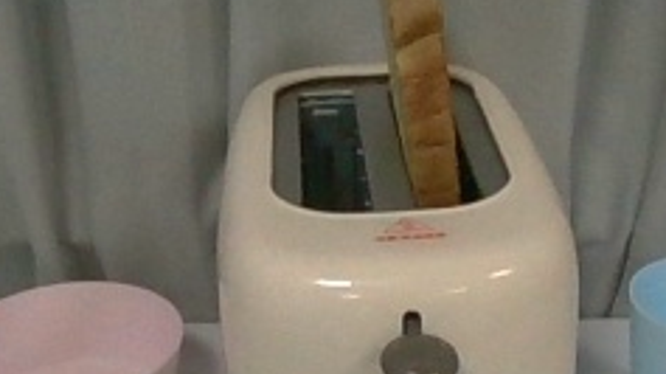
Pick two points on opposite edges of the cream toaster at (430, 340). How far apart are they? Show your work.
Physical size ≈ 12.1 cm
Edge pixels: (223, 340), (574, 340)
Size in the image = 574 - 223 = 351 px
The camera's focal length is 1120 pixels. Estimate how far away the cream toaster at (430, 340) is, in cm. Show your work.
Distance from the camera = focal length × physical size / size in the image = 1120 × 12.1 / 351 = 38.6 cm
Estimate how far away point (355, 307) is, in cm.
36.2
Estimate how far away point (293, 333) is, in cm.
36.9
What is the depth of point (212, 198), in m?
0.58
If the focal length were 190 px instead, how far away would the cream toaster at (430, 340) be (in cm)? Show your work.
Distance from the camera = focal length × physical size / size in the image = 190 × 12.1 / 351 = 6.5 cm
